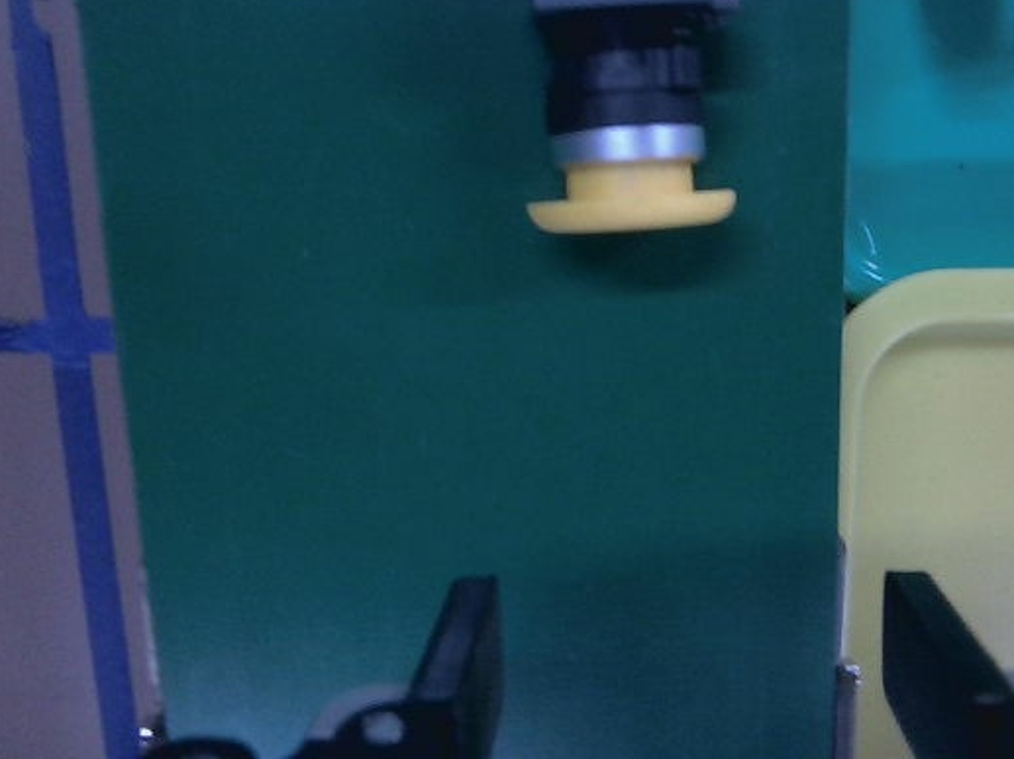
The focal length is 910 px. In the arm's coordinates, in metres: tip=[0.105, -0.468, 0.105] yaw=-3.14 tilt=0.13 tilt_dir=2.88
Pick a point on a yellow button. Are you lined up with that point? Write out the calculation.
Yellow button: at (624, 91)
Where the gripper would land: (653, 526)
Gap right in the image ≈ -0.008 m
Gap up in the image ≈ 0.091 m
Image right, in the arm's axes = (cos(yaw), sin(yaw)) = (cos(-3.14), sin(-3.14)) = (-1.000, -0.002)
Image up, in the arm's axes = (-sin(yaw), cos(yaw)) = (0.002, -1.000)
Move = gap right · image right + gap up · image up = -0.008 · (-1.000, -0.002) + 0.091 · (0.002, -1.000) = (0.008, -0.091) m
New position = tip + move = (0.105, -0.468) + (0.008, -0.091) = (0.113, -0.559) m
Distance to move = √(0.008² + (-0.091)²) = 0.091 m
Lined up (within 0.02 m)? 0.091 ≥ 0.02, so no
